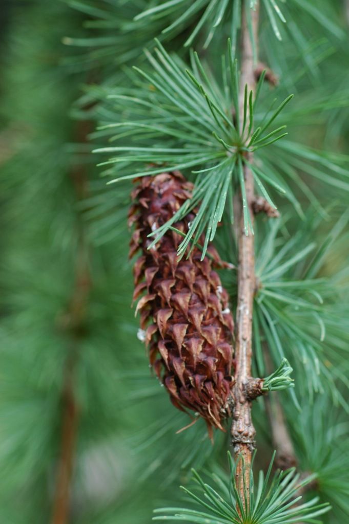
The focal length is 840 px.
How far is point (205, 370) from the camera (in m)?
0.20
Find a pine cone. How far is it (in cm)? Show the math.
Position in the image: (181, 304)
Edges: (150, 178), (211, 428)
Size in the image = √((211 - 150)² + (428 - 178)²) = 257 px
Real size ≈ 6.2 cm
Depth = focal length × real size / size in the image = 840 × 6.2 / 257 = 20.3 cm
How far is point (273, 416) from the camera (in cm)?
23.2
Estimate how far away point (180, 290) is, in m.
0.20
